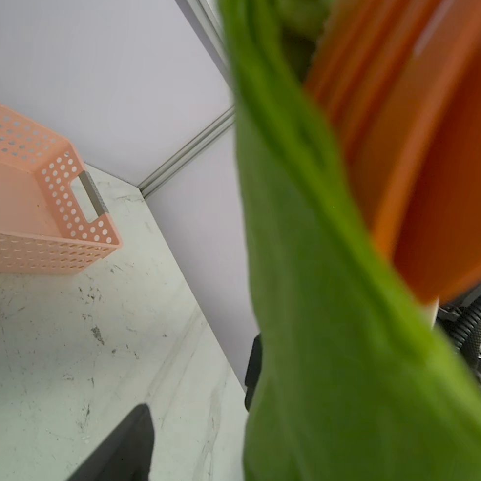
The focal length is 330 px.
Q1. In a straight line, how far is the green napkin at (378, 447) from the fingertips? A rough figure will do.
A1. 6 cm.

